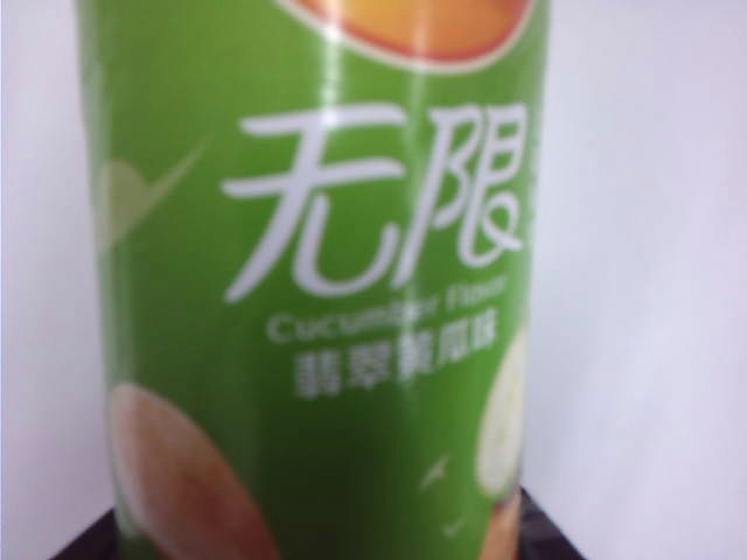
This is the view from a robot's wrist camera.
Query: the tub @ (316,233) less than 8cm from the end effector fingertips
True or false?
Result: True.
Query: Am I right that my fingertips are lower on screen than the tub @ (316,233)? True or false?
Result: True.
